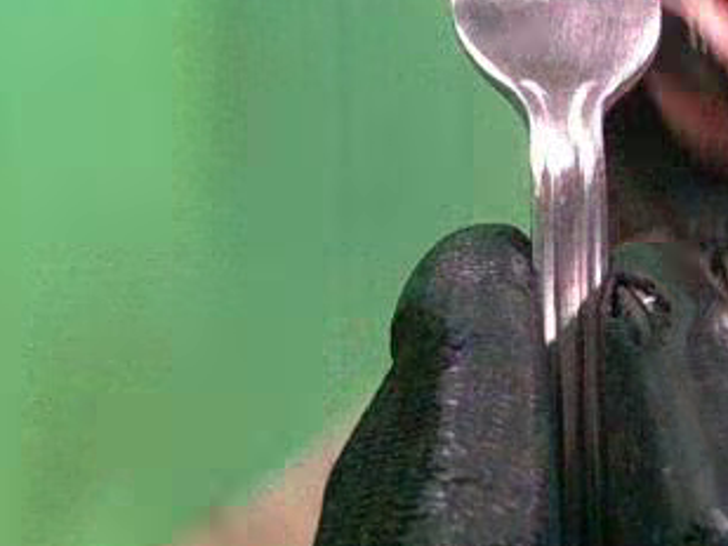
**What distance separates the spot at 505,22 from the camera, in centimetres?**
The spot at 505,22 appears at a camera distance of 10.8cm.

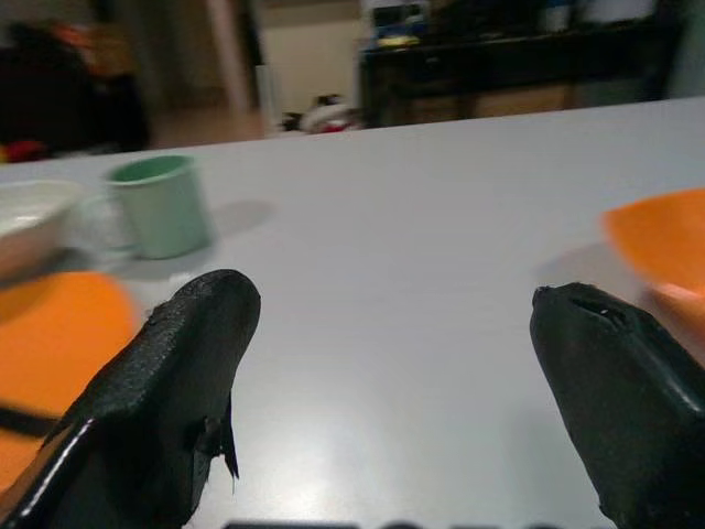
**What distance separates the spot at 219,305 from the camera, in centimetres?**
The spot at 219,305 appears at a camera distance of 8.2cm.

